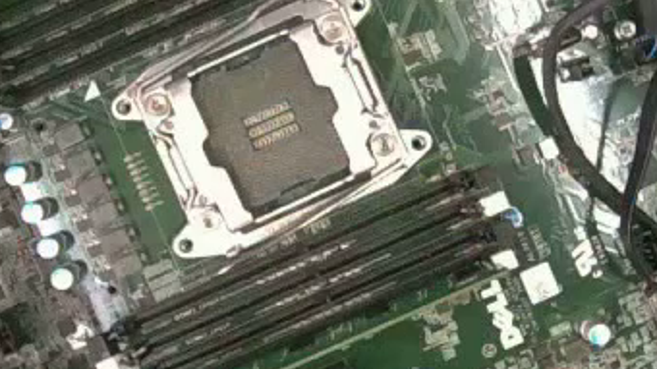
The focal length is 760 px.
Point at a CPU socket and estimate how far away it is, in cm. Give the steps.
Location: (273, 130)
Opposite edges: (165, 167), (371, 74)
Span in the image = √((371 − 165)² + (167 − 74)²) = 226 px
Real span ≈ 8.4 cm
Depth = focal length × real span / span in the image = 760 × 8.4 / 226 = 28.2 cm
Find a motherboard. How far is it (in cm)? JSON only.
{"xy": [199, 180], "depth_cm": 28.5}
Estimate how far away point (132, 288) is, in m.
0.29
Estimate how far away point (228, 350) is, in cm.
28.8
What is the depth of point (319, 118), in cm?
28.2
